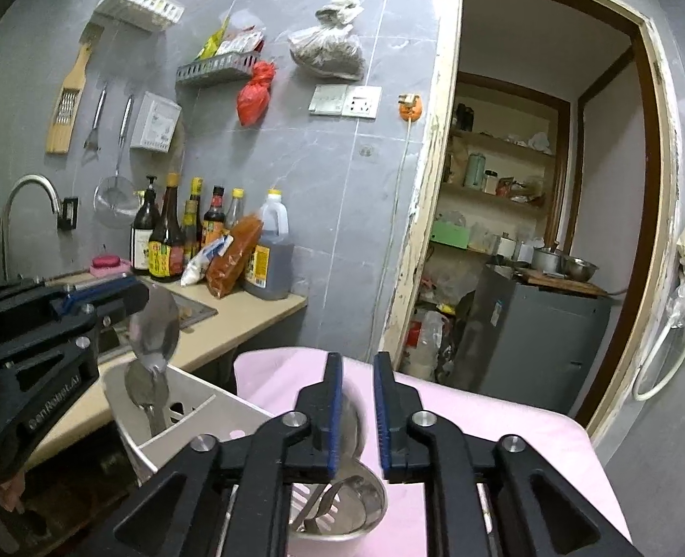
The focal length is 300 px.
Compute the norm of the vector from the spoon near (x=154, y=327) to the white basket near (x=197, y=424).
6.6 cm
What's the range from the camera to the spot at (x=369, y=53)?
59.4 cm
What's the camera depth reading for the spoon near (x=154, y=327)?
15.8 cm
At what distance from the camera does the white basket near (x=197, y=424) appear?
15.5 cm
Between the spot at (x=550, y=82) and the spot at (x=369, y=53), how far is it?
171.5 cm
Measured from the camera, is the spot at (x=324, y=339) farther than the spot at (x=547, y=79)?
No
